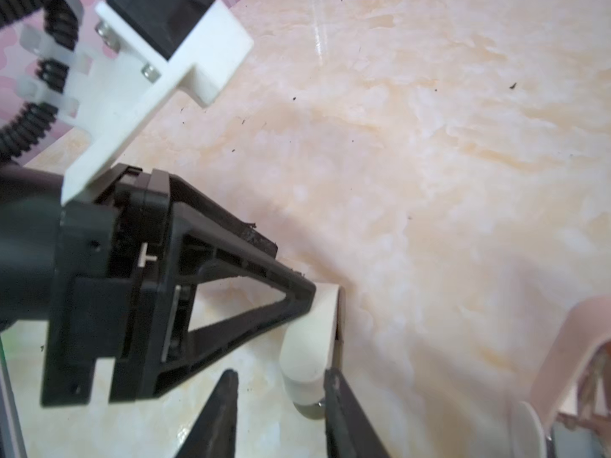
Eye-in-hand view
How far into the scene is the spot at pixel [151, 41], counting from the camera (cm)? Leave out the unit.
9.2
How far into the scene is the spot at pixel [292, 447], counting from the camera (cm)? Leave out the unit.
15.3
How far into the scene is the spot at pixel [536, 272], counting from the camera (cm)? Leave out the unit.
17.8
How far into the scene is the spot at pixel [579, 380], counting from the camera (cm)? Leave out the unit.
11.4
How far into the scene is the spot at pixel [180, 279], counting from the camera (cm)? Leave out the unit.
9.2
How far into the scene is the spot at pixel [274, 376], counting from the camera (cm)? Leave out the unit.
17.1
